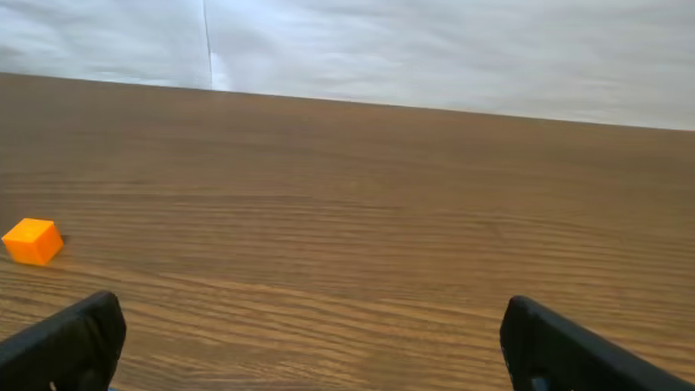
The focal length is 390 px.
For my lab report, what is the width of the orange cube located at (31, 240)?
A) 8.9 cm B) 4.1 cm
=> B) 4.1 cm
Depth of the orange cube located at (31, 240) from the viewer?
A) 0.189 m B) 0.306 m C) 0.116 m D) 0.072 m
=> B) 0.306 m
